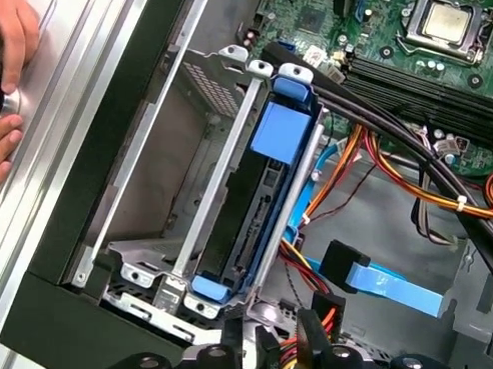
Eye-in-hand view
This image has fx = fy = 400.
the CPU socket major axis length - 7.2 cm
